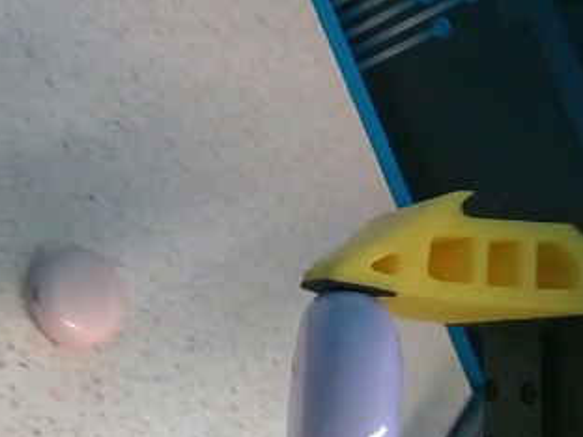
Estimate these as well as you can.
**Pixel <210, 36> or pixel <19, 378>, which one's closer?**
Pixel <19, 378>

**For this image, determine the depth of pixel <163, 249>.**
~42.6 cm

**i need the depth for pixel <449, 394>**
~68.6 cm

**Is pixel <129, 419> out past 60 cm from the camera?**
No

**What's the straight distance from pixel <449, 394> over to pixel <163, 249>?**
~37.1 cm

